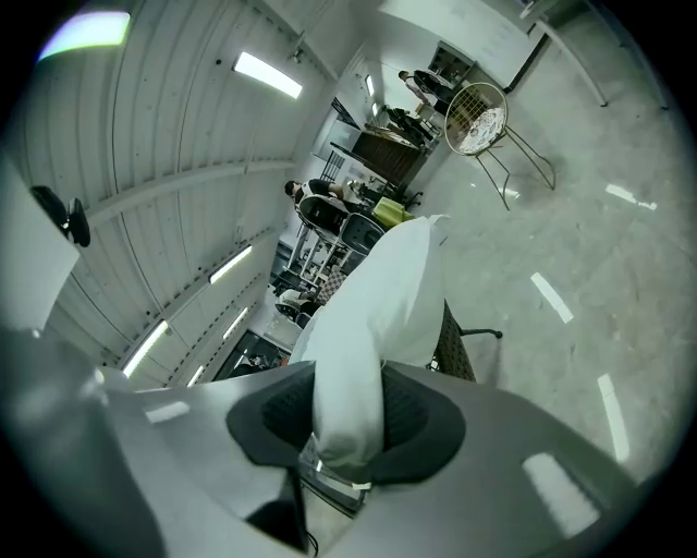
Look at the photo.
<question>distance camera the surface at 347,222
I need it in feet. Answer in JSON.</question>
<answer>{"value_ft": 4.9}</answer>
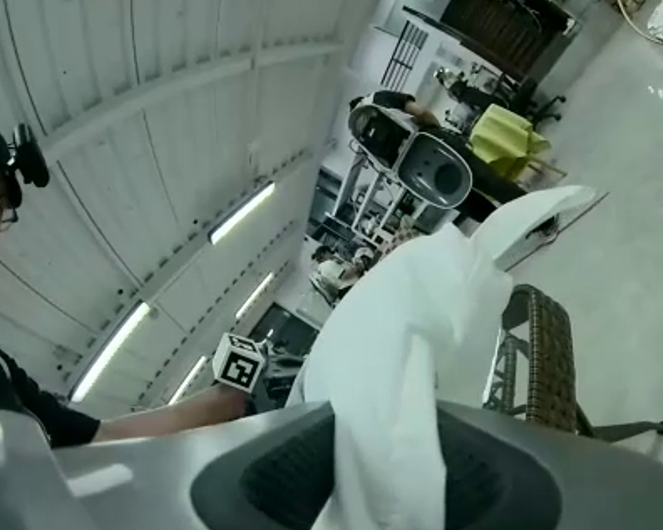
<question>distance camera the surface at 556,117
I need it in feet. Answer in JSON.</question>
<answer>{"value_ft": 5.6}</answer>
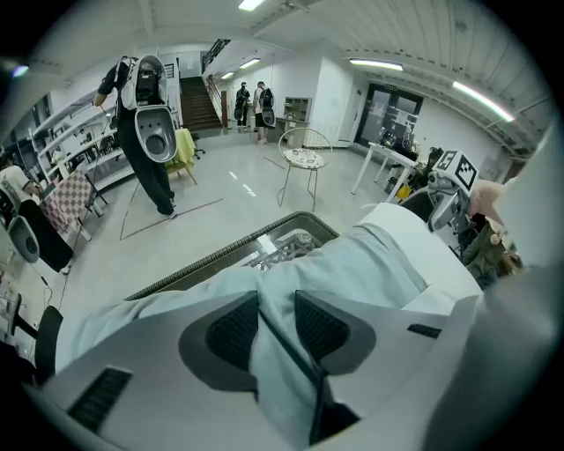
<question>distance camera the surface at 163,263
I need it in feet. Answer in JSON.</question>
<answer>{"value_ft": 2.7}</answer>
